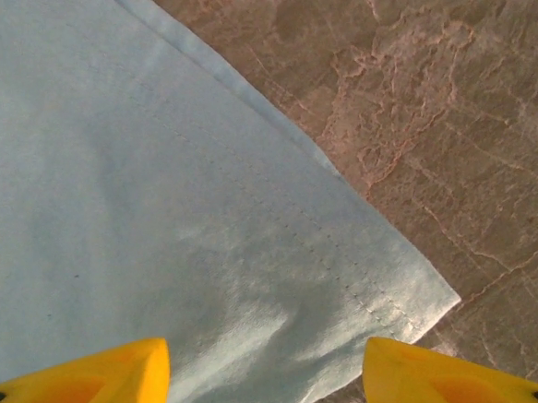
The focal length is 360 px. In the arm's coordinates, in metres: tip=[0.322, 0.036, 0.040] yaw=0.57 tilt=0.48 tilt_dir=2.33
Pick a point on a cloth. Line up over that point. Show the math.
Cloth: pixel (150, 212)
Where the gripper would land: (273, 327)
Offset right in the image ≈ -0.040 m
Offset up in the image ≈ 0.038 m
Image right, in the arm's axes = (cos(yaw), sin(yaw)) = (cos(0.57), sin(0.57)) = (0.842, 0.540)
Image up, in the arm's axes = (-sin(yaw), cos(yaw)) = (-0.540, 0.842)
Move = offset right · image right + offset up · image up = -0.040 · (0.842, 0.540) + 0.038 · (-0.540, 0.842) = (-0.054, 0.010) m
Target = tip + move = (0.322, 0.036) + (-0.054, 0.010) = (0.268, 0.046) m
Length of the move = √((-0.054)² + 0.010²) = 0.055 m
Already lined up (within 0.02 m)? 0.055 ≥ 0.02, so no
